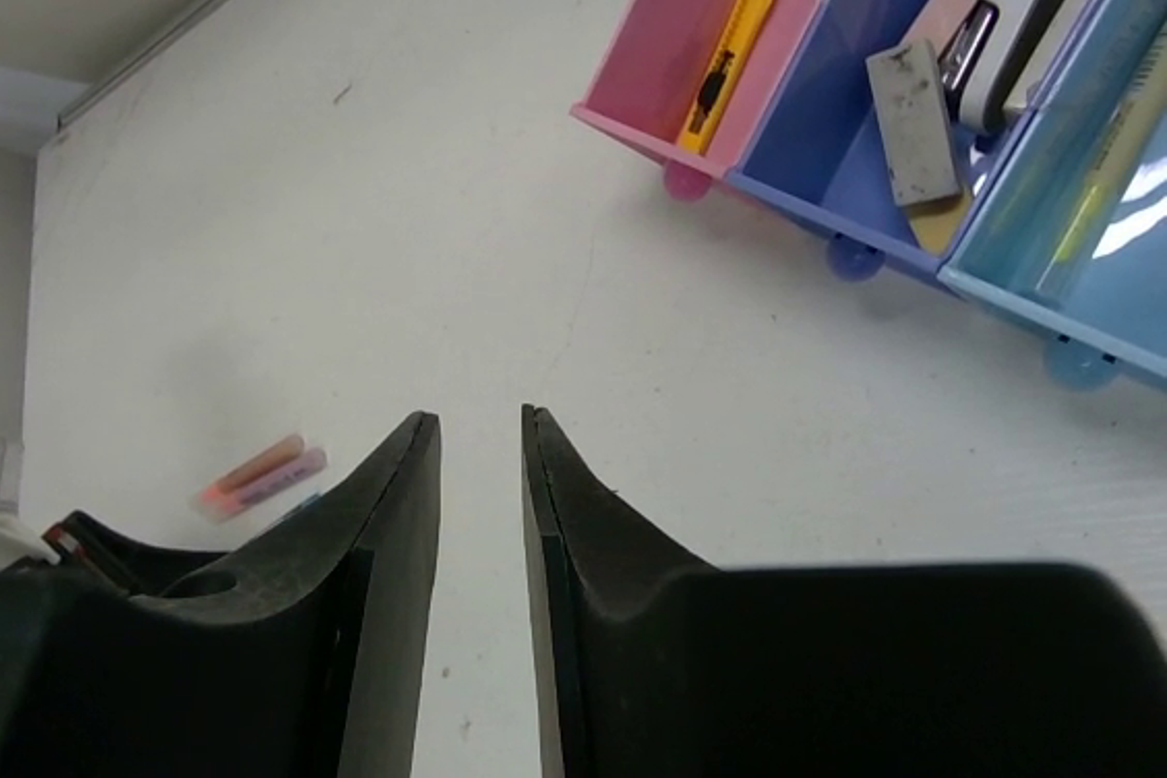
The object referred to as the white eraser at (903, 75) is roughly 5.4 centimeters long.
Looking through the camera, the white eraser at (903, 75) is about 27.6 centimeters away.
